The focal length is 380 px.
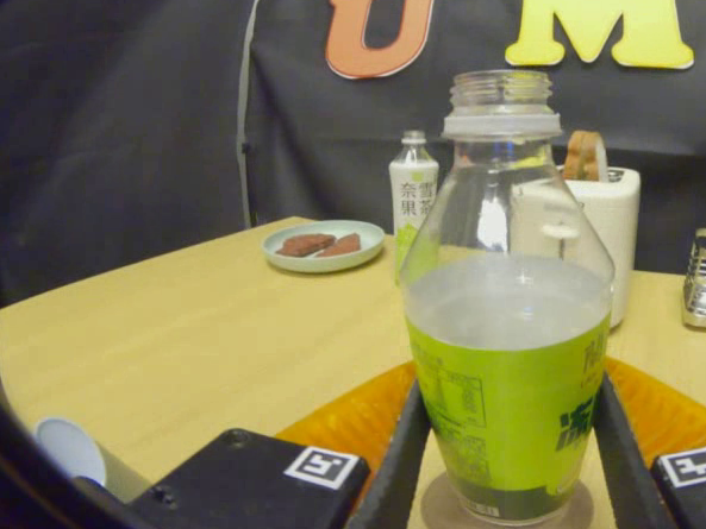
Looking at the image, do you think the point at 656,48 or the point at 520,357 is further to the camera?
the point at 656,48

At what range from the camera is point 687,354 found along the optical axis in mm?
237

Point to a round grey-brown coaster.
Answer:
(564,522)

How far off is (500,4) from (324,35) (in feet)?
1.474

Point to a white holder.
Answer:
[612, 233]

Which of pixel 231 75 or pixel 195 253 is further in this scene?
pixel 231 75

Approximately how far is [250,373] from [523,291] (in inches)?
12.64

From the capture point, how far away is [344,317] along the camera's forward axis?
0.433 metres

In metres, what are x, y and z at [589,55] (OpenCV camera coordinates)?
(0.341, -0.380, 0.427)

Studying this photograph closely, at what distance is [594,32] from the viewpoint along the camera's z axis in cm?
40.6

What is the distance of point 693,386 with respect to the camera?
0.656ft

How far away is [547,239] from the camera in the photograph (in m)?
0.086

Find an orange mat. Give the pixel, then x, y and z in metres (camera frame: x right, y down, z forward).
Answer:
[350,416], at (-0.005, 0.054, 0.112)

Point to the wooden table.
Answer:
(195, 346)

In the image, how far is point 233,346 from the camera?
0.394 metres

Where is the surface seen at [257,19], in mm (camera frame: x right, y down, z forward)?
(-393, -791, 925)

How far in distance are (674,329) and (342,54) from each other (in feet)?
2.821

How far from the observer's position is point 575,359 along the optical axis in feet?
0.281

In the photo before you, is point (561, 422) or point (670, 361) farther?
point (670, 361)

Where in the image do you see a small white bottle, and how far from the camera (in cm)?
[413,191], 43.1 cm

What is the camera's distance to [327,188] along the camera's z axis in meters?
0.860

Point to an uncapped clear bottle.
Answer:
[506,333]

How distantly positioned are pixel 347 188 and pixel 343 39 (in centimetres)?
39.3
